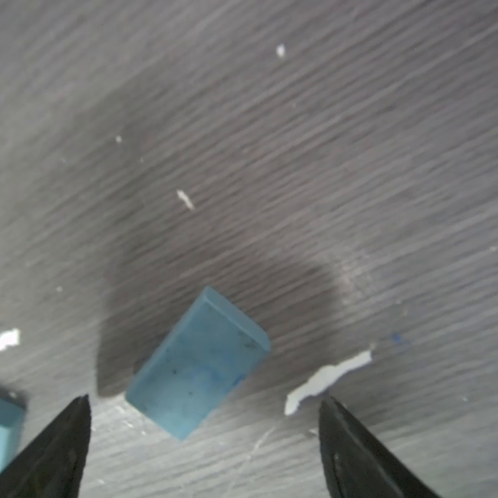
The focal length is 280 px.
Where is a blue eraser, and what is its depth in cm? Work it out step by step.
Pixel: (216, 346)
Opposite edges: (164, 339), (229, 392)
Size in the image = √((229 − 164)² + (392 − 339)²) = 84 px
Real size ≈ 2.5 cm
Depth = focal length × real size ÷ size in the image = 280 × 2.5 ÷ 84 = 8.3 cm
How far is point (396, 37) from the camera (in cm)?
6.5
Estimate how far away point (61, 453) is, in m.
0.079
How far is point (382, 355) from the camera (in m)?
0.086
